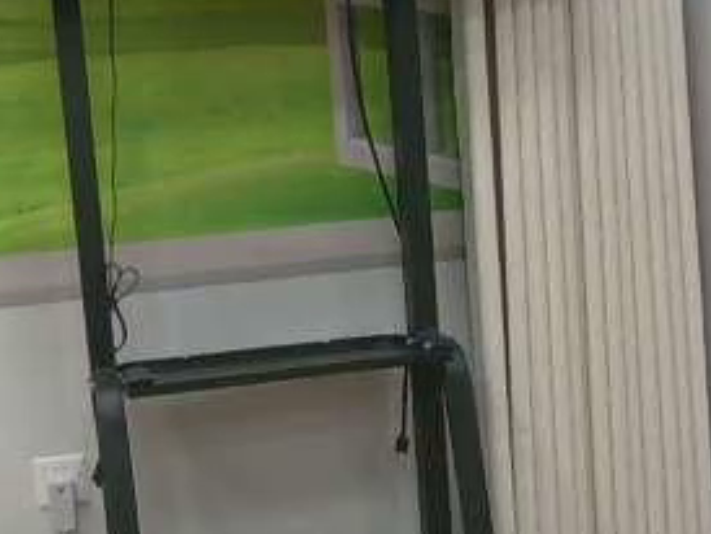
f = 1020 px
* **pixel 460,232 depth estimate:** 1.78 metres
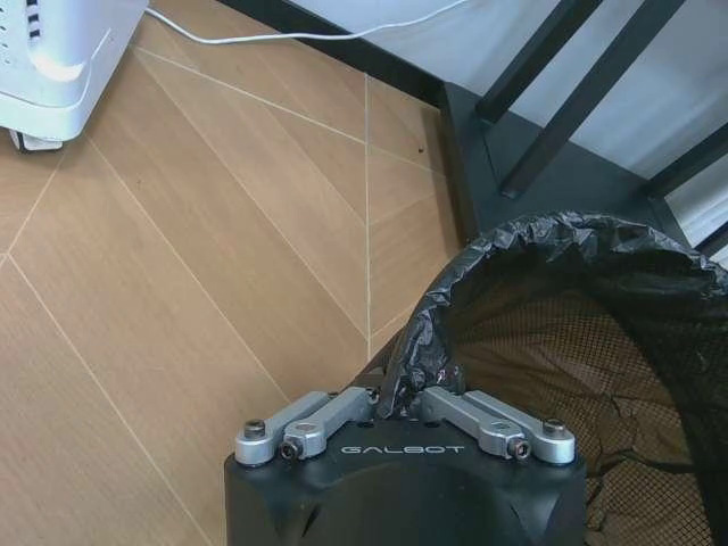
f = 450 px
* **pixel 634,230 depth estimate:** 0.22 metres
